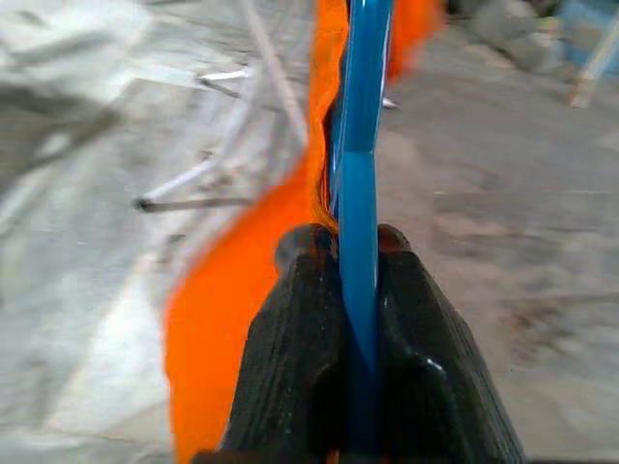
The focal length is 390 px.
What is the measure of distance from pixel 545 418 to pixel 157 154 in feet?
3.41

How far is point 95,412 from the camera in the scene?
26.13 inches

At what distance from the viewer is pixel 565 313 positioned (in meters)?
0.87

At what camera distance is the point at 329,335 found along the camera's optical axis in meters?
0.06

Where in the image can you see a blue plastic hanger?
(361,146)

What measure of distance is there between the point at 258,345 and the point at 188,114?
3.727 feet

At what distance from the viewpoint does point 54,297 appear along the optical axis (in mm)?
777

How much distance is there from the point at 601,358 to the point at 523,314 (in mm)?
177

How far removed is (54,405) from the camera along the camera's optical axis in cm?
66.4

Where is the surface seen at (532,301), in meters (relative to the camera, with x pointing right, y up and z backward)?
(0.500, -0.164, -0.874)

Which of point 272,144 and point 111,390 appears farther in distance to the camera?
point 272,144

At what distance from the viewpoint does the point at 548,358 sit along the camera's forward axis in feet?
2.69

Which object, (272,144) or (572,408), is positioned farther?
(272,144)

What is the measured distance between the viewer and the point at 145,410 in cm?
67.3

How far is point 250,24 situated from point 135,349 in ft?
1.96

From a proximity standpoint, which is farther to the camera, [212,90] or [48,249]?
[212,90]

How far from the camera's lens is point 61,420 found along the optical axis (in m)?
0.65

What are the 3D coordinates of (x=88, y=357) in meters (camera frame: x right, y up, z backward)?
(-0.399, -0.236, -0.715)
